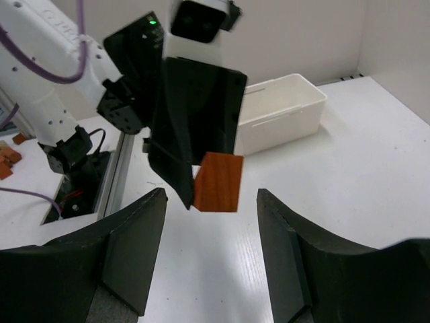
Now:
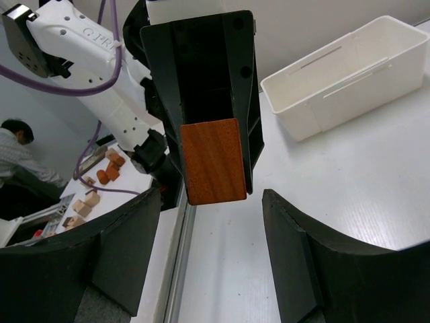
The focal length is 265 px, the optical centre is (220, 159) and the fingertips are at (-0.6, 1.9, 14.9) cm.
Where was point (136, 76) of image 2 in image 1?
[99, 75]
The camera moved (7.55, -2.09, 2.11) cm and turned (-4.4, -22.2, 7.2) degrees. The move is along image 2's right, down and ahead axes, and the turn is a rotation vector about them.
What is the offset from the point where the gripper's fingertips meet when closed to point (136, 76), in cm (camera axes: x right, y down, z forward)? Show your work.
In image 1: (99, 75)
Lens distortion: small
With the camera's turn undone = (99, 75) rotated by (4.4, 22.2, -7.2) degrees = (198, 70)
Disparity in x = 198 - 136 = 62 px
Pixels from centre = 198 - 220 = -22 px
Depth = (focal length * move right - pixels from centre * move ahead) / disparity = (265 * 7.55 - (-22) * 2.11) / 62 = (2000.75 - (-46.42)) / 62 = 2047.17 / 62 = 33.0 cm
Right of the camera: about -10.7 cm
Down from the camera: about -10.5 cm
Offset = (right, down, depth) - fingertips = (-10.7, -10.5, 33.0) - (-0.6, 1.9, 14.9) = (-10.1, -12.4, 18.1) cm
Between the fingers? no
